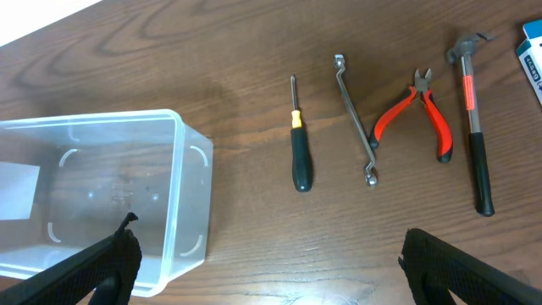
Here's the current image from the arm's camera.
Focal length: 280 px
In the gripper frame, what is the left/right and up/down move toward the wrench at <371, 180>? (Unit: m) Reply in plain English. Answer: Aligning the claw with the wrench at <371, 180> in the gripper frame takes 0.111 m right and 0.082 m down.
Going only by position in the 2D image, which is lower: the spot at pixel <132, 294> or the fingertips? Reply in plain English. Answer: In the 2D image, the spot at pixel <132, 294> appears lower than the fingertips.
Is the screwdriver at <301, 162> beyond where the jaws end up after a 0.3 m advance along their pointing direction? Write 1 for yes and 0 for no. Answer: 0
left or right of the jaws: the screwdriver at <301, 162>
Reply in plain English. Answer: Right, as far as I can tell.
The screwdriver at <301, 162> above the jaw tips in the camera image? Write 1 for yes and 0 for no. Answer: 1.
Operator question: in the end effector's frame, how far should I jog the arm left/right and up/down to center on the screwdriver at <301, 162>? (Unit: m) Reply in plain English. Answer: To line the gripper up with the screwdriver at <301, 162> in its own frame, it should move 0.037 m right and 0.073 m down.
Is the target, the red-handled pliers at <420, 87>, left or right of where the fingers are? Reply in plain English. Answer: Right!
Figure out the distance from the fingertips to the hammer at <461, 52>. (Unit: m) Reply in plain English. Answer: The hammer at <461, 52> is 0.301 m away.
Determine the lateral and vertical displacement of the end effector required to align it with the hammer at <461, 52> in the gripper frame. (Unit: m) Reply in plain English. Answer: To center the hammer at <461, 52> on the tool axis, the gripper moves 0.196 m right and 0.048 m up.
